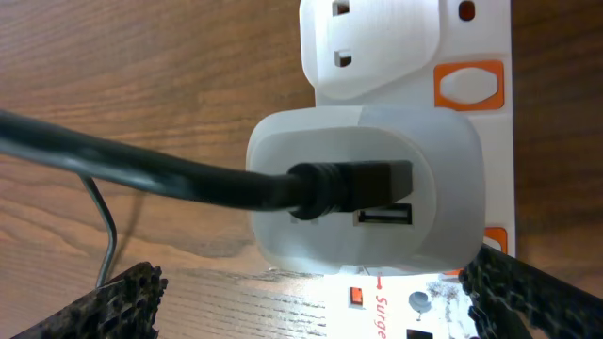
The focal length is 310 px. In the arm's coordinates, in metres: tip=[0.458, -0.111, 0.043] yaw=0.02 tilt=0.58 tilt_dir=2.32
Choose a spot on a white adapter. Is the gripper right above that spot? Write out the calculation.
White adapter: pixel (367, 236)
Where the gripper would land: (298, 280)
Error right in the picture ≈ 0.023 m
Error up in the picture ≈ 0.018 m
Picture right, in the arm's axes = (cos(yaw), sin(yaw)) = (cos(0.02), sin(0.02)) = (1.000, 0.020)
Picture up, in the arm's axes = (-sin(yaw), cos(yaw)) = (-0.020, 1.000)
Move = error right · picture right + error up · picture up = 0.023 · (1.000, 0.020) + 0.018 · (-0.020, 1.000) = (0.023, 0.018) m
Target = tip + move = (0.458, -0.111) + (0.023, 0.018) = (0.481, -0.093) m
Distance to move = √(0.023² + 0.018²) = 0.029 m
Lined up (within 0.02 m)? 0.029 ≥ 0.02, so no
